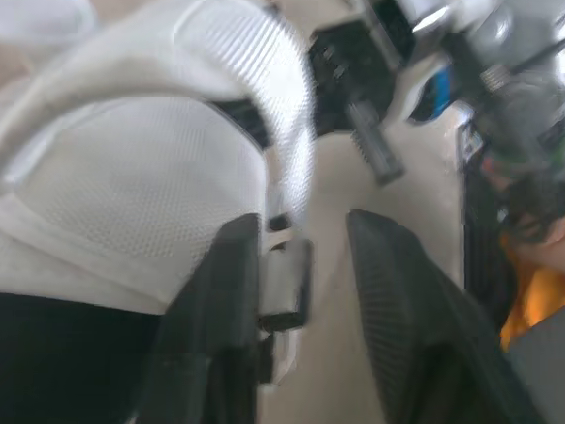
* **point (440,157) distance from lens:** 0.442 meters
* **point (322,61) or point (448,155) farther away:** point (448,155)
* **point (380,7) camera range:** 0.147 meters
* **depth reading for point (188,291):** 0.068 meters
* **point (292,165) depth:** 0.086 meters
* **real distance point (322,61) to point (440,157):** 0.305 meters
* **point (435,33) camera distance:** 0.143 meters
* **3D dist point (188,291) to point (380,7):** 0.132 meters
